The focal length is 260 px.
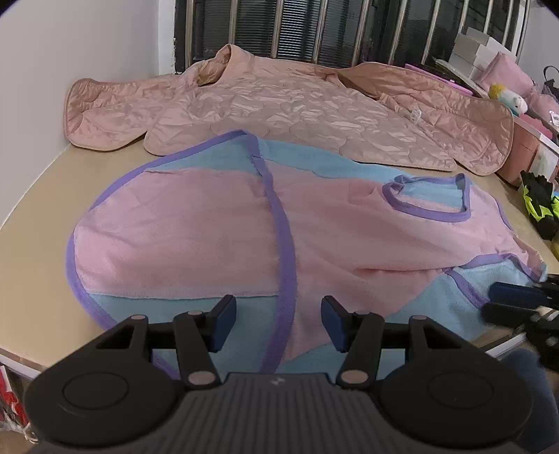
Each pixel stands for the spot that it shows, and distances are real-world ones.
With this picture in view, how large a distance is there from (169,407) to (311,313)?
134 millimetres

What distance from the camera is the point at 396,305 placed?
178 millimetres

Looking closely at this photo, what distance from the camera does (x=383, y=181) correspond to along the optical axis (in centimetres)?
29.3

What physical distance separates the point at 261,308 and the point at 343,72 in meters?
0.742

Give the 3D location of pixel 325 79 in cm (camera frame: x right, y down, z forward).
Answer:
(14.1, -49.1, 69.2)

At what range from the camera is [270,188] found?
0.861 feet

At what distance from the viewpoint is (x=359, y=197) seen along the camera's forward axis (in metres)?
0.264

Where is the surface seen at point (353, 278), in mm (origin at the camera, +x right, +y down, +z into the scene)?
(57, 31, 192)

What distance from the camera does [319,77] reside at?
0.698m

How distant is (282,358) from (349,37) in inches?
35.90

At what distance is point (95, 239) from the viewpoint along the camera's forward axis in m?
0.194

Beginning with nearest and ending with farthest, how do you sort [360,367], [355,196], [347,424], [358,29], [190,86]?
[347,424] → [360,367] → [355,196] → [190,86] → [358,29]

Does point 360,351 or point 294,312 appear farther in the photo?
point 294,312

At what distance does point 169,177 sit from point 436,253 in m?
0.289

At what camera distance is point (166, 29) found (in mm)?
607

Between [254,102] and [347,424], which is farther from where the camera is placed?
[254,102]

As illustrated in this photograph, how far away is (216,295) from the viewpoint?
17.3 cm

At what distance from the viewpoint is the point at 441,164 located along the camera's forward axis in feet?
1.206

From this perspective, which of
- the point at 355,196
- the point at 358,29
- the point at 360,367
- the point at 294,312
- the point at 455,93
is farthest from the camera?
the point at 358,29

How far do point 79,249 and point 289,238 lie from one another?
0.624ft

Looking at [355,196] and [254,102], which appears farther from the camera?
[254,102]

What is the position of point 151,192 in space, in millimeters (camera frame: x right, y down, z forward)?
(-134, -48, 248)

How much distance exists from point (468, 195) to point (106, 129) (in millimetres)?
587
